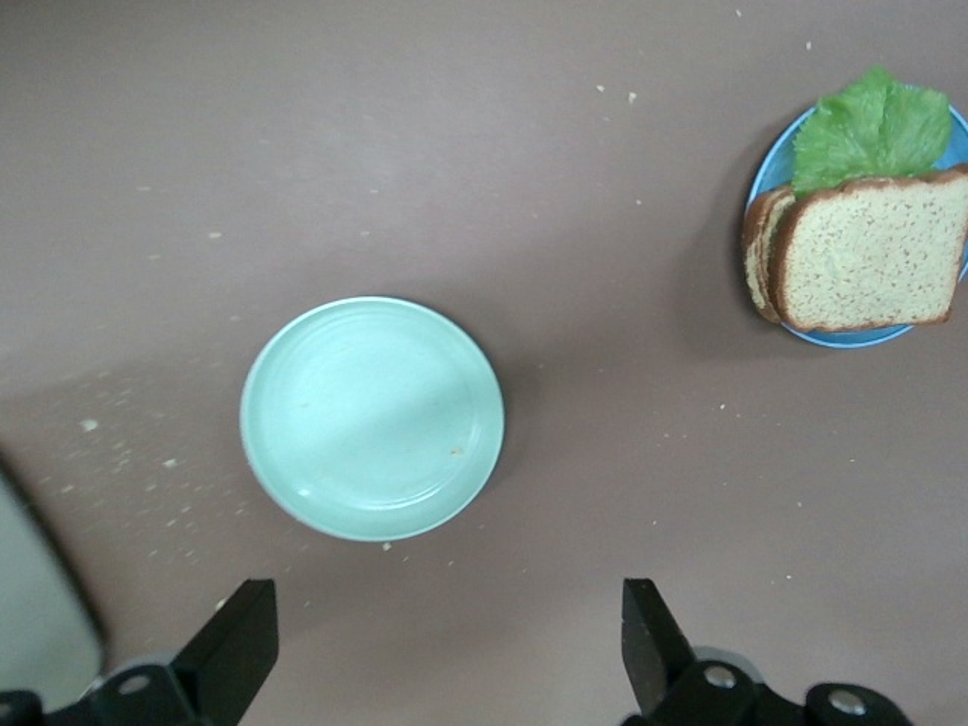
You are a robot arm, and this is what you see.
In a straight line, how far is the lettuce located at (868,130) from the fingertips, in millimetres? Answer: 447 millimetres
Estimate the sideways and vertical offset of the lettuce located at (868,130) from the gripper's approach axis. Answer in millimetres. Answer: right by 284 millimetres, up by 211 millimetres
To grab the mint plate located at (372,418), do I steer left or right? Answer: left
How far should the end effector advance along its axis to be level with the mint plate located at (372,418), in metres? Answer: 0.303 metres
